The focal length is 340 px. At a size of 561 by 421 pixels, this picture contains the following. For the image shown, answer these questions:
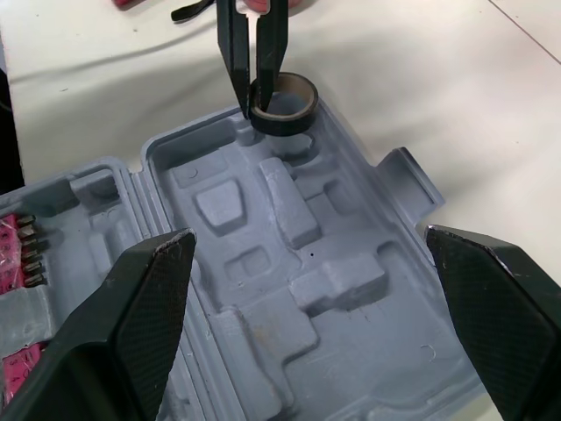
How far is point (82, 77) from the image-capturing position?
26.1 cm

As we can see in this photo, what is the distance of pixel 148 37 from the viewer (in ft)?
0.910

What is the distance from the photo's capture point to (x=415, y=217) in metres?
0.185

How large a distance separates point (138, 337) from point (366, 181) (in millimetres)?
162

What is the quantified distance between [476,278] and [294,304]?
113 mm

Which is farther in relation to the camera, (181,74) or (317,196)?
(181,74)

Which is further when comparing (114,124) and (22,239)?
(114,124)

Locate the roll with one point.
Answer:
(283, 110)

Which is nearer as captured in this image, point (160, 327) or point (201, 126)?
point (160, 327)

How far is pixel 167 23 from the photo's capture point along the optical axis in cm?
28.5

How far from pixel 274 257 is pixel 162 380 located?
12.0 centimetres

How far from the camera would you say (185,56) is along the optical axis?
0.265 m

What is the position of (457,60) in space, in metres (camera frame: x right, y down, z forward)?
(0.133, -0.114, 0.257)

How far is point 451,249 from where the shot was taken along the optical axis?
88 mm

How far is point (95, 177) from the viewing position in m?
0.201

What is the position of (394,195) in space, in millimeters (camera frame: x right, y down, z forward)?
(63, -9, 190)

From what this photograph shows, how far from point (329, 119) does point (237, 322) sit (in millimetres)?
134

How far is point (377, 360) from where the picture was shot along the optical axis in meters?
0.169
